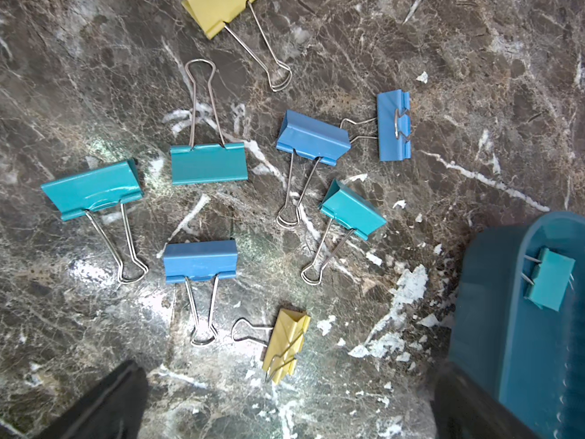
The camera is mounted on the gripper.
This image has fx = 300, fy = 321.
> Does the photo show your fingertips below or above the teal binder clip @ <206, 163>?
below
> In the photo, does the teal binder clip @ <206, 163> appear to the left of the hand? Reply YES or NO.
YES
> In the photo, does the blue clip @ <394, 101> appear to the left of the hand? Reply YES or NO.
NO
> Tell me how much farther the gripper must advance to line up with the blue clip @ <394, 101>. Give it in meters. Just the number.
0.180
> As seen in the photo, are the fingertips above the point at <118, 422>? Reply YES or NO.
YES
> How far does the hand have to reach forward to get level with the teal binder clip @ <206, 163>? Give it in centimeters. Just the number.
13.5
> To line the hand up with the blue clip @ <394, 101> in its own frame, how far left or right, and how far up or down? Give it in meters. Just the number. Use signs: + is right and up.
(0.083, 0.051)
